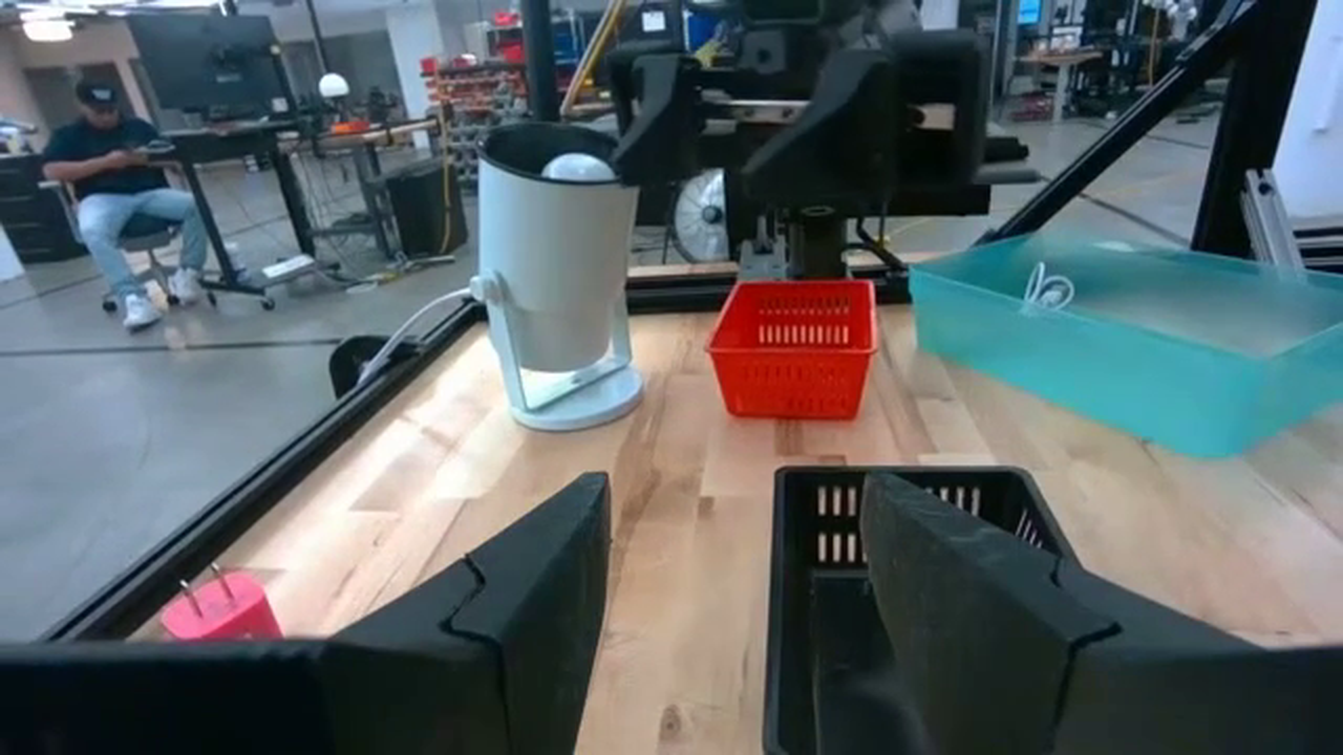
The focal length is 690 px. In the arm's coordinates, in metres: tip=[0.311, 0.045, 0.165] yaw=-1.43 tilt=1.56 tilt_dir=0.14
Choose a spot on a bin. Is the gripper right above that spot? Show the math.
Bin: pixel (838, 626)
Where the gripper would land: below the picture
Gap right in the picture ≈ 0.046 m
Gap up in the picture ≈ 0.148 m
Picture right, in the arm's axes = (cos(yaw), sin(yaw)) = (cos(-1.43), sin(-1.43)) = (0.140, -0.990)
Picture up, in the arm's axes = (-sin(yaw), cos(yaw)) = (0.990, 0.140)
Move = gap right × picture right + gap up × picture up = 0.046 × (0.140, -0.990) + 0.148 × (0.990, 0.140) = (0.153, -0.025) m
Target = tip + move = (0.311, 0.045) + (0.153, -0.025) = (0.464, 0.020) m
Distance to move = √(0.153² + (-0.025)²) = 0.155 m
Lined up (within 0.02 m)? 0.155 ≥ 0.02, so no
